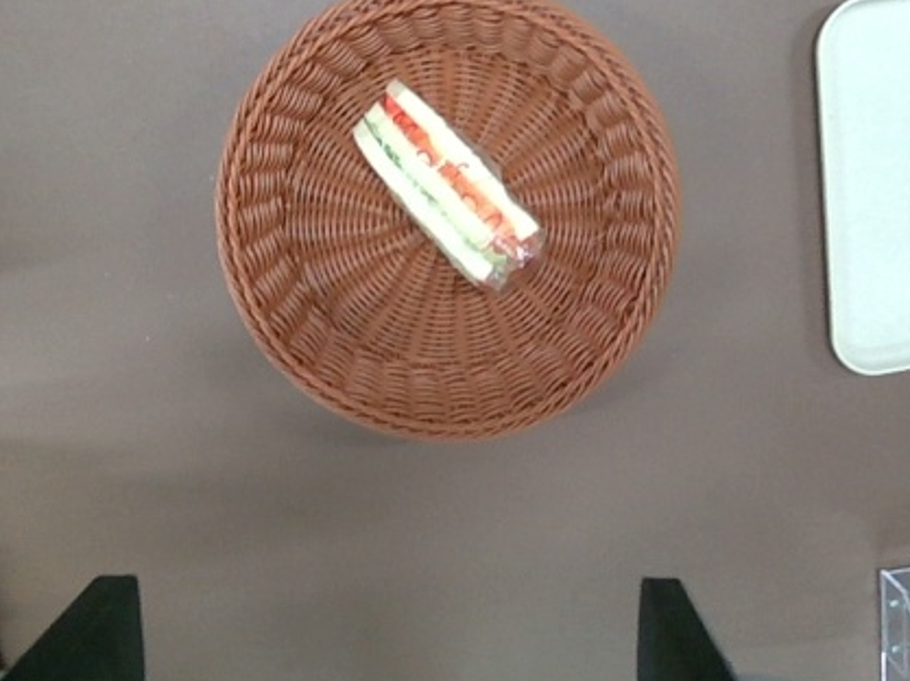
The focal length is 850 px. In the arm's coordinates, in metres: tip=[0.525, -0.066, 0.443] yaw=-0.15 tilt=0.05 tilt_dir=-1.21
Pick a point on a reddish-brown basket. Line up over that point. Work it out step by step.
Reddish-brown basket: pixel (358, 308)
Going straight down, the gripper lands at: (424, 267)
Error right in the image ≈ -0.046 m
Error up in the image ≈ -0.029 m
Image right, in the arm's axes = (cos(yaw), sin(yaw)) = (cos(-0.15), sin(-0.15)) = (0.989, -0.149)
Image up, in the arm's axes = (-sin(yaw), cos(yaw)) = (0.149, 0.989)
Move = error right × image right + error up × image up = -0.046 × (0.989, -0.149) + (-0.029) × (0.149, 0.989) = (-0.050, -0.022) m
Goal = tip + move = (0.525, -0.066) + (-0.050, -0.022) = (0.475, -0.088) m
Distance to move = √((-0.050)² + (-0.022)²) = 0.055 m
Lined up before moving (within 0.02 m)? 0.055 ≥ 0.02, so no
